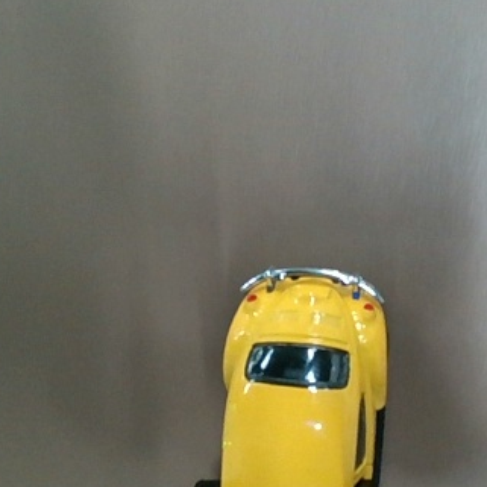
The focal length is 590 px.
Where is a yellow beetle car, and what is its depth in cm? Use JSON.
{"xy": [305, 358], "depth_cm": 14.5}
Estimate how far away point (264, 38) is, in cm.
16.6
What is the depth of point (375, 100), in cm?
16.3
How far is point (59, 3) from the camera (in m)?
0.174
